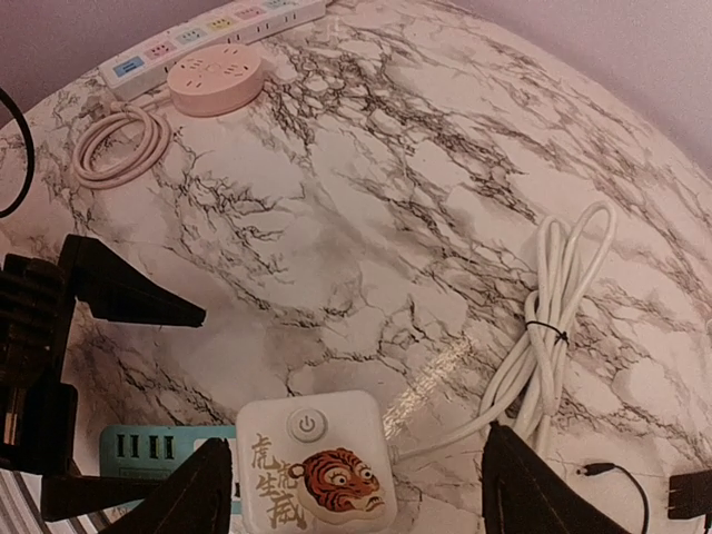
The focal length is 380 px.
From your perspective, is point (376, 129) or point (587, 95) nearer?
point (376, 129)

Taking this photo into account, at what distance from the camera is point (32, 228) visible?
27.7 cm

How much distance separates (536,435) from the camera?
21.2 centimetres

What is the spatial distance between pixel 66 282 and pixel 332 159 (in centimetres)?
22.9

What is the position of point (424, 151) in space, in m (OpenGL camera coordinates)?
(0.069, 0.100, -0.327)

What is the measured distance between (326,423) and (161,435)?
0.110 m

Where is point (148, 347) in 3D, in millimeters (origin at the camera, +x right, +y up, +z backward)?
(-134, -56, -233)

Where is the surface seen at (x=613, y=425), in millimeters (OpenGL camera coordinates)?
(191, -115, -212)

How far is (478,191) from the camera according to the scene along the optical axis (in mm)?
307

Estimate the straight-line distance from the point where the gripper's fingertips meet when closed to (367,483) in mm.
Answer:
39

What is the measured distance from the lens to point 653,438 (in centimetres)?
20.4

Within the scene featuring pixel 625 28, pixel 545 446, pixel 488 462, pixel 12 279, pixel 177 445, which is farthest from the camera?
pixel 625 28

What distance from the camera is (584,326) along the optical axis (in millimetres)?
250

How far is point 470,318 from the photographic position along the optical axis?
252 millimetres

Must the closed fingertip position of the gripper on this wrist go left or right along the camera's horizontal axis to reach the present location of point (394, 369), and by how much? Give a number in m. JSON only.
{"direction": "right", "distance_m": 0.029}

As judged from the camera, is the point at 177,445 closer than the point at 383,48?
Yes

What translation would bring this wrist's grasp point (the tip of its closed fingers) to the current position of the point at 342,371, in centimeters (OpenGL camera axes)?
(-0.4, -1.4, -13.9)

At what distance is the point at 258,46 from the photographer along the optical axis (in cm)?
41.6

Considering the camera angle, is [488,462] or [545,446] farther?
[545,446]

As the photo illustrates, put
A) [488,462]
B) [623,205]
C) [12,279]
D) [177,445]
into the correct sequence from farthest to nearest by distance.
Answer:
[623,205] > [177,445] > [12,279] > [488,462]

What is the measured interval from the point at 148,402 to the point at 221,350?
0.201 ft

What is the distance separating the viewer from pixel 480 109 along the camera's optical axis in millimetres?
365

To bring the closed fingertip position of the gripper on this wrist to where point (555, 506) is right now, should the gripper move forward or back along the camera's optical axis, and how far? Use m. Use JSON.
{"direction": "back", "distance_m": 0.037}

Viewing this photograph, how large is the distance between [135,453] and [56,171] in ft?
1.003

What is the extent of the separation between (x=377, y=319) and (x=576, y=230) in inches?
6.80

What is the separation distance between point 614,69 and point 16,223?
758 mm

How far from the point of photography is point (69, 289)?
15.7cm
